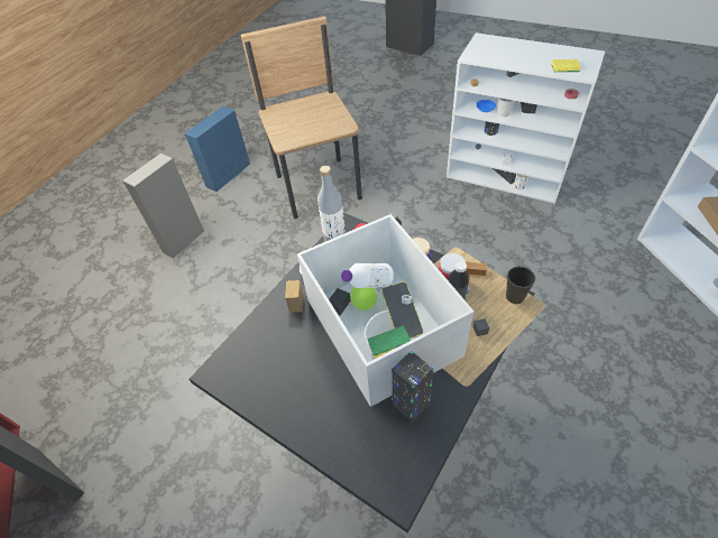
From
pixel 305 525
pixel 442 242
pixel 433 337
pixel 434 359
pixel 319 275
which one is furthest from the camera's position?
pixel 442 242

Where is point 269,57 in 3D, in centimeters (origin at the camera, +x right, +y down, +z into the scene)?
(-44.0, -104.4, 239.6)

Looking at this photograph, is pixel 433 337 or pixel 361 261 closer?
pixel 433 337

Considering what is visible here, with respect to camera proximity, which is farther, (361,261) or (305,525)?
(305,525)

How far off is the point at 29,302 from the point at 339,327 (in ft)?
6.571

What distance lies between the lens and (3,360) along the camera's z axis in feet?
7.267

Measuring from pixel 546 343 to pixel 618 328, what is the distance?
0.330 meters

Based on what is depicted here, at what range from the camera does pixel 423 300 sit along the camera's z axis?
144.7cm

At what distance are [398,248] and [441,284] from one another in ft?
0.740

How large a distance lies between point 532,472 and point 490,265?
3.239 feet

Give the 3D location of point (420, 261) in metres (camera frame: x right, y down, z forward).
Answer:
(0.170, -0.020, 1.347)

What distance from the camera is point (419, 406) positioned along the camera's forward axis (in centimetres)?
120.5

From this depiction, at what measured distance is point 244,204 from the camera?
2.793 meters

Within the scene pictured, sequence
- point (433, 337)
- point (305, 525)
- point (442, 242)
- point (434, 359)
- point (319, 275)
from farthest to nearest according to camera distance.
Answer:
point (442, 242) > point (305, 525) > point (319, 275) > point (434, 359) > point (433, 337)

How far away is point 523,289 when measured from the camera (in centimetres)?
138.3

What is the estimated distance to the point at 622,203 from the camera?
8.567ft

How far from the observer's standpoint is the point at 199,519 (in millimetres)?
1734

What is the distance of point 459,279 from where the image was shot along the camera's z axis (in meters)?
1.361

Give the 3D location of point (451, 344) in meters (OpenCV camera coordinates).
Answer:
(0.240, 0.196, 1.257)

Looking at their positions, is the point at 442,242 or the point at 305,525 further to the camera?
the point at 442,242

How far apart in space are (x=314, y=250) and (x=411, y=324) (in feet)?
1.109

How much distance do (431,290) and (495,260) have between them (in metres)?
1.159

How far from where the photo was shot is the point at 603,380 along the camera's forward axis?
1.975 meters
